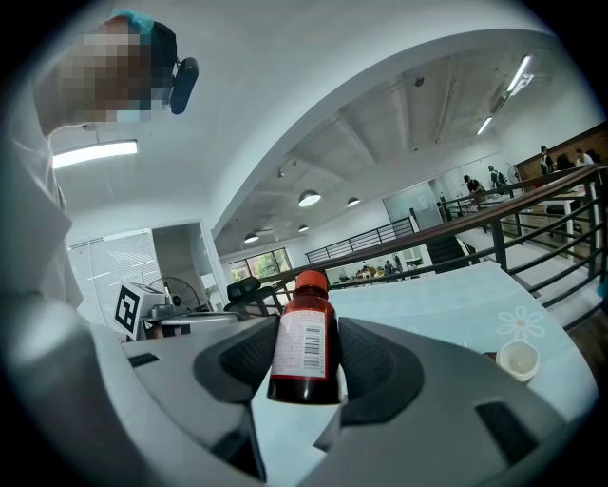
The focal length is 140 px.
Out of the spot at <402, 187> and the spot at <288, 168>, the one further from the camera is the spot at <402, 187>.
The camera's distance to the spot at <365, 231> is greater than its distance to the spot at <236, 120> by 4.59 metres.
Measured from the camera, the spot at <188, 281> sits behind the spot at <210, 246> by 0.73 metres.
